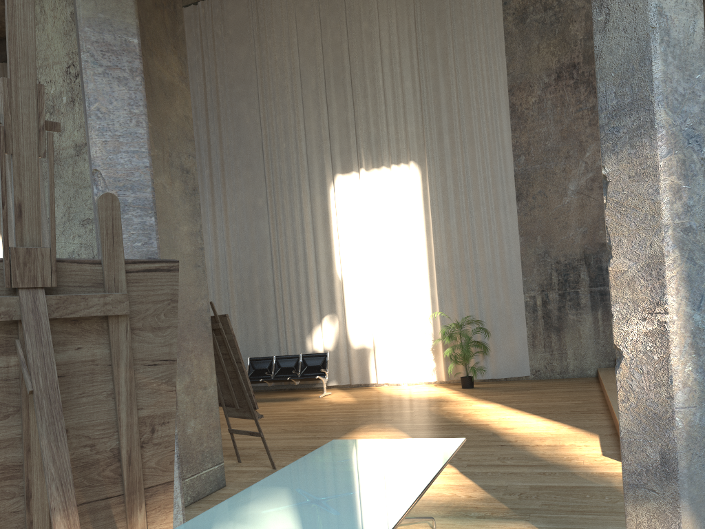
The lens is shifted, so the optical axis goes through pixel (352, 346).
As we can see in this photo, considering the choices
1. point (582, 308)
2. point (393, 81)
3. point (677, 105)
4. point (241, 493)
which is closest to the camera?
point (677, 105)

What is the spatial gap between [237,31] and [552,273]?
842 cm

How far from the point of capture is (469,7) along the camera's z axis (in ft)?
37.2

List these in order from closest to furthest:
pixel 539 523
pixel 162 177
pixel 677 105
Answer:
pixel 677 105, pixel 539 523, pixel 162 177

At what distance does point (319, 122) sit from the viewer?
12541 millimetres

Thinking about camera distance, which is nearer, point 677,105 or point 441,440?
point 677,105

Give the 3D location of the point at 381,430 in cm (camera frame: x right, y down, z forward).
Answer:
(36, 105, 750)

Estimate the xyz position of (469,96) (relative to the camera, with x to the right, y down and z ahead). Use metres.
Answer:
(2.22, -4.73, 11.45)

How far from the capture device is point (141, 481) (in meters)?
1.48

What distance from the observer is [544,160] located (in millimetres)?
11249

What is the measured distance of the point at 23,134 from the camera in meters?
1.15

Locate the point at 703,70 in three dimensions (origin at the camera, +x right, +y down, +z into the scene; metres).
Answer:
(1.48, -1.16, 2.55)

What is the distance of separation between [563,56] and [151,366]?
11.8 metres

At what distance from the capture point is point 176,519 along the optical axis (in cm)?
356

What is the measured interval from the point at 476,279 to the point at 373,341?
2432 millimetres

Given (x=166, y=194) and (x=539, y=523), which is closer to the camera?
(x=539, y=523)

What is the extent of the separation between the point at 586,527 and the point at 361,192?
380 inches

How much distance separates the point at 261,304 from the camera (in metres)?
13.3

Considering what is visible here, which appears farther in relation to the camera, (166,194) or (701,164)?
(166,194)

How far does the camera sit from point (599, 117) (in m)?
2.71

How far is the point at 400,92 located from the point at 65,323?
38.9ft

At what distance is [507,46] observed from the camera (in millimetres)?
11341

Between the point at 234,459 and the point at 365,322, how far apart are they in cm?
635
